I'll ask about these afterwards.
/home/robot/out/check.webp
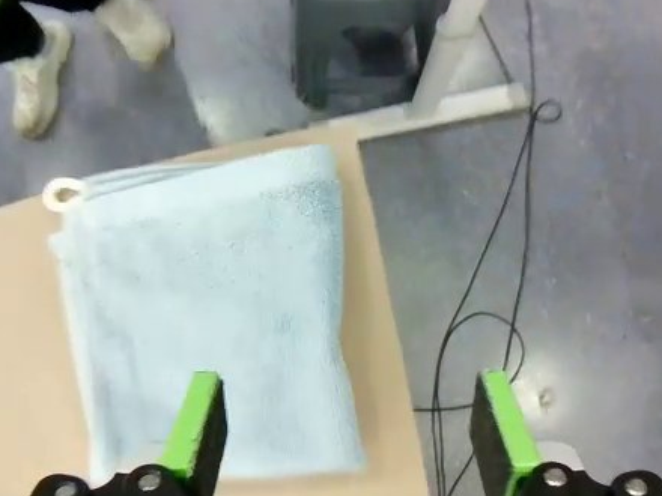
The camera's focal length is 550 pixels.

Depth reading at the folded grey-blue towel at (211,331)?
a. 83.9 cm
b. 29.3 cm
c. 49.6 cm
b.

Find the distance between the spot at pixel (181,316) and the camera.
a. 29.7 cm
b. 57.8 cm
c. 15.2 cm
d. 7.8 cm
a.

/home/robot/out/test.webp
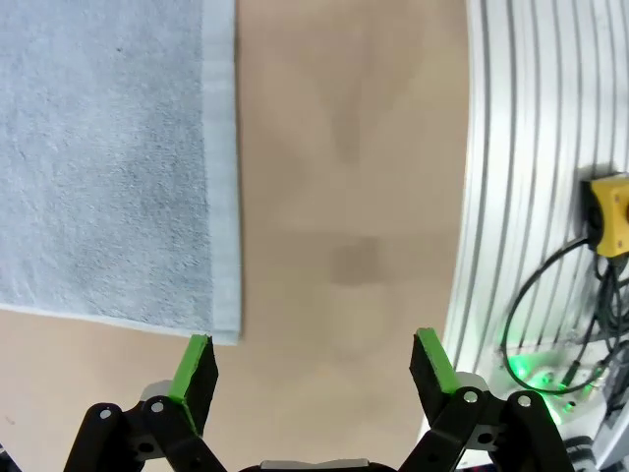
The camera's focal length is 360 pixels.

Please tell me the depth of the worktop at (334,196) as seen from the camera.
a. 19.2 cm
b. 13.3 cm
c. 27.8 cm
a.

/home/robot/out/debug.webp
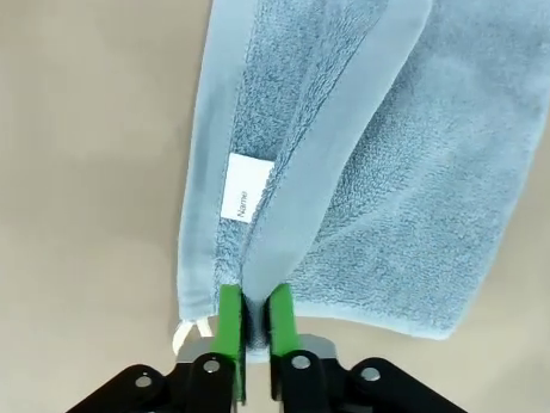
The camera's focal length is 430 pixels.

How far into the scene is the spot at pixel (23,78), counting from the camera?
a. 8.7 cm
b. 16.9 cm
b.

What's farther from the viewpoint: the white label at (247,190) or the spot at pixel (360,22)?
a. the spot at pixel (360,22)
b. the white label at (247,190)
b.

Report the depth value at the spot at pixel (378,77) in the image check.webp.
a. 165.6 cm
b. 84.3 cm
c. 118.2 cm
c.

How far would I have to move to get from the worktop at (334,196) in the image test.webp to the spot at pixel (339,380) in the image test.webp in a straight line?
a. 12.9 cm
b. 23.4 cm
a.

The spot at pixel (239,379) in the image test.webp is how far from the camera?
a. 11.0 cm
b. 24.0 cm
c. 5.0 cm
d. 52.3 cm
b.

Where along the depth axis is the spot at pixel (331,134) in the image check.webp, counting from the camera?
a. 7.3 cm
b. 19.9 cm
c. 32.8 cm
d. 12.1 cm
c.

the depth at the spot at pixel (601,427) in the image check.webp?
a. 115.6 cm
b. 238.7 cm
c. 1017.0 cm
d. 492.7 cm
a.

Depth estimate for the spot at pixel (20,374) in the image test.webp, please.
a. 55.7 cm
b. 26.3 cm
b.

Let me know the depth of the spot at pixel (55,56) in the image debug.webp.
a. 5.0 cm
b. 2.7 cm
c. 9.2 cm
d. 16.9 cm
d.

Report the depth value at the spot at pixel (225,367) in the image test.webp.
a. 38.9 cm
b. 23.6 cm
b.

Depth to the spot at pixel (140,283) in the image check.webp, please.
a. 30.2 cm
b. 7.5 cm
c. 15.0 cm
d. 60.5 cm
a.

